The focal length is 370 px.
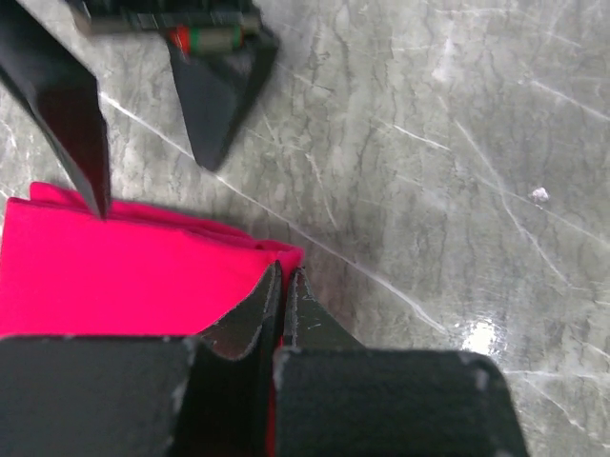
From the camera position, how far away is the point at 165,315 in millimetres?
218

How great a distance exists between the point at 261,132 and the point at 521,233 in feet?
0.49

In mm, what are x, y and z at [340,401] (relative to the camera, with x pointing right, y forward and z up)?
(3, 30, -14)

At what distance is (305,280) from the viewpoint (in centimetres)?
12.6

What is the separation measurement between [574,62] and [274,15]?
16.1 cm

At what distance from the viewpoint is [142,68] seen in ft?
0.79

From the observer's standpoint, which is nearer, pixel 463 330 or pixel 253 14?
pixel 253 14

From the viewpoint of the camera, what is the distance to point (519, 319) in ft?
0.60

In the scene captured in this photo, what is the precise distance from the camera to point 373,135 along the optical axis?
20.3 cm

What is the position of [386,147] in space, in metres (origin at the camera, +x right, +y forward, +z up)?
(0.045, 0.201, 0.045)

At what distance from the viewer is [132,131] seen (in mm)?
241

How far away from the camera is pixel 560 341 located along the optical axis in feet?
0.58

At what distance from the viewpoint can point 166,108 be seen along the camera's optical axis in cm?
23.6

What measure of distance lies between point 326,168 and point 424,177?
0.05 m

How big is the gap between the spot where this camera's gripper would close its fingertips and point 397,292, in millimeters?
75

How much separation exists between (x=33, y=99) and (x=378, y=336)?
0.18 metres

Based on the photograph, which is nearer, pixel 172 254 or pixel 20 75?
pixel 20 75

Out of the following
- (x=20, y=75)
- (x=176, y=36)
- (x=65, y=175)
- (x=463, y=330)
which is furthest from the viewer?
(x=65, y=175)

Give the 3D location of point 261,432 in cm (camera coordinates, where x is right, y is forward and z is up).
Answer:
(-0.8, 6.9, -3.7)

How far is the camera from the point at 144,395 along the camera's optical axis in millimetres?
31

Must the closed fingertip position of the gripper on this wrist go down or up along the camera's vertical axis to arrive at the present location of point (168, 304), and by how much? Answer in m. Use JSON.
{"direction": "down", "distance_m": 0.025}

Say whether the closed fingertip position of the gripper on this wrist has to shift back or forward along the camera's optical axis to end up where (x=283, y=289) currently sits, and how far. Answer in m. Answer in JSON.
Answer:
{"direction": "back", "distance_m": 0.030}

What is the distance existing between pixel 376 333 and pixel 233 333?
0.13 metres

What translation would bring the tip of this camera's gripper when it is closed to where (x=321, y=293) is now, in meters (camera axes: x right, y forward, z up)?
(0.016, 0.057, -0.017)

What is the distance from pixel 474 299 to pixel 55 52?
0.666 ft

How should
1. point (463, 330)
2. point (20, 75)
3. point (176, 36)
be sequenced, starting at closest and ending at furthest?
point (20, 75), point (176, 36), point (463, 330)

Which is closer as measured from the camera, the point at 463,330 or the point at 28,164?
the point at 463,330
